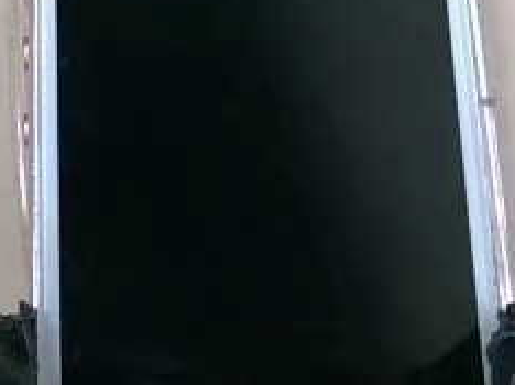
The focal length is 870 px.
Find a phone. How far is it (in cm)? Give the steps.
Location: (271, 335)
Opposite edges: (31, 291), (506, 278)
Size in pixels = √((506 − 31)² + (291 − 278)²) = 475 px
True size ≈ 5.8 cm
Distance from the camera = focal length × true size / size in pixels = 870 × 5.8 / 475 = 10.6 cm
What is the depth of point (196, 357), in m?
0.098
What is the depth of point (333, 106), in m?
0.107
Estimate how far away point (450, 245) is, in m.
0.104
